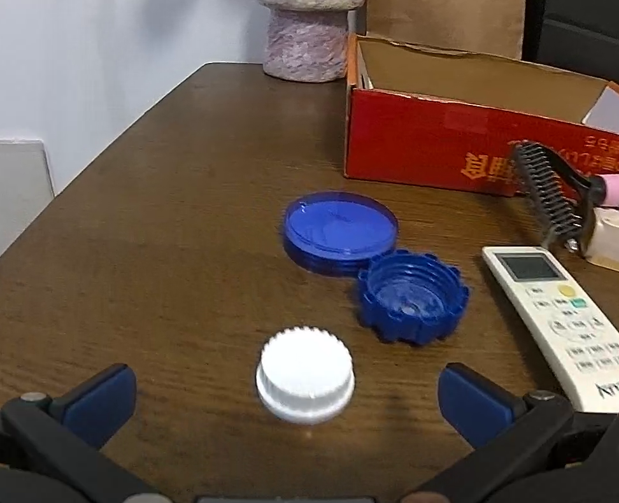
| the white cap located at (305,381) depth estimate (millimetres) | 180 |
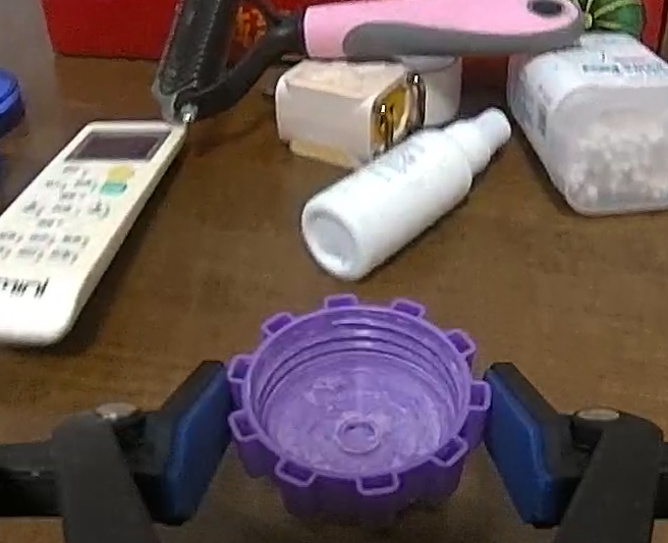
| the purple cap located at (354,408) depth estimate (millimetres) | 139 |
